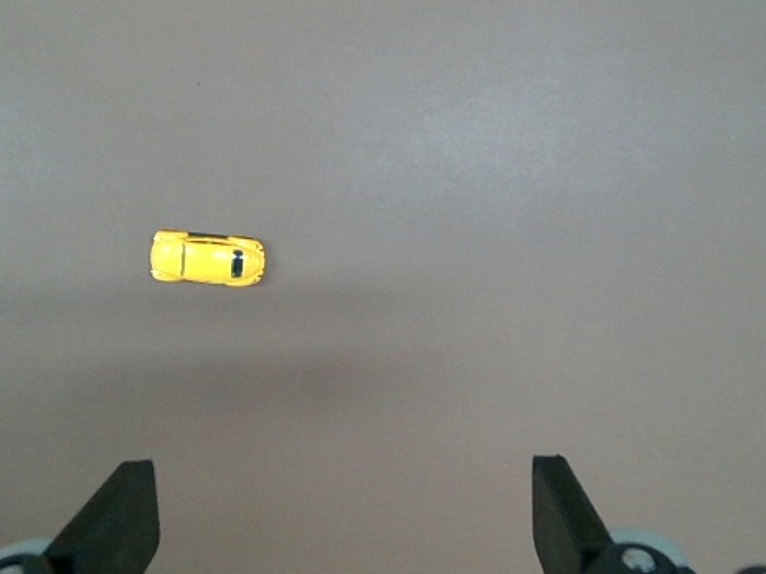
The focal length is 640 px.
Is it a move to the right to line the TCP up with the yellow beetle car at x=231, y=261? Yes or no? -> No.
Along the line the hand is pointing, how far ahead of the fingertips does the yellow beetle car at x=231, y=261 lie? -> 41.6 cm.
